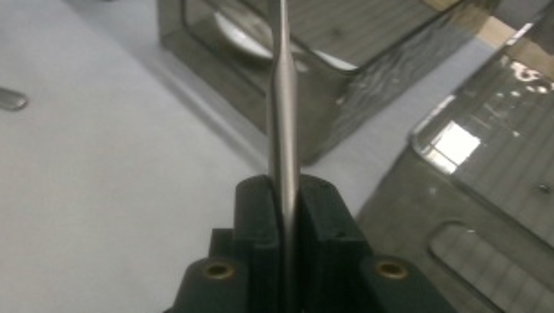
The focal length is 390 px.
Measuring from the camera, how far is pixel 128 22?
0.962 ft

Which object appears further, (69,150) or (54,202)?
(69,150)

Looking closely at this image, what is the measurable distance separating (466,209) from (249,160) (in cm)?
12.3

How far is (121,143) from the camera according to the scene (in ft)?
0.747

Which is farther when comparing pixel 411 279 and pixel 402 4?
pixel 402 4

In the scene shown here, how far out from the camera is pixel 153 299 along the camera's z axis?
0.178 metres

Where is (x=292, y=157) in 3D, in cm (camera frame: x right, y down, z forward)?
(0.3, 0.0, 9.2)

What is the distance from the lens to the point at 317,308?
0.074 m

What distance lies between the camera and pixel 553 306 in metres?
0.157

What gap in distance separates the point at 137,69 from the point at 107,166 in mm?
83

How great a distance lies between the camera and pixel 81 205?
0.199 meters

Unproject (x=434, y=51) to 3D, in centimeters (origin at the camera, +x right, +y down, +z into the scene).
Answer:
(11.0, -7.4, 28.9)

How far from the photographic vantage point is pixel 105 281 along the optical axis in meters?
0.178

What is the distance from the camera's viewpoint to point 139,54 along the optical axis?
27.5 centimetres

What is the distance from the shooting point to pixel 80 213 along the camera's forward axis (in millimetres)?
196

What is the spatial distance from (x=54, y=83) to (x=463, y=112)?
0.945 feet

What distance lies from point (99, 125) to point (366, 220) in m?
0.165

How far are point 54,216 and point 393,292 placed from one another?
18.6 centimetres

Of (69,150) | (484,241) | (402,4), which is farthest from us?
(402,4)

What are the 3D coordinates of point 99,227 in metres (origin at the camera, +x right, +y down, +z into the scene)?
(-0.092, 0.037, 0.194)

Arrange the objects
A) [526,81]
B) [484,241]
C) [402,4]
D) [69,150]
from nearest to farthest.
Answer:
1. [484,241]
2. [69,150]
3. [526,81]
4. [402,4]

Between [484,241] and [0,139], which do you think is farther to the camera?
[0,139]

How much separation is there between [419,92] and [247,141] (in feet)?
0.489
